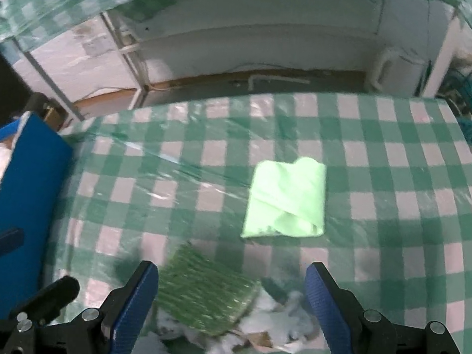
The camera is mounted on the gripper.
[INFO] breadth of the light green cloth at <287, 193>: 8.4 cm
[INFO] estimated depth of the light green cloth at <287, 193>: 26.3 cm
[INFO] range to the white kettle: 54.7 cm
[INFO] distance between the white kettle at <396, 72> and the light green cloth at <287, 193>: 64.8 cm
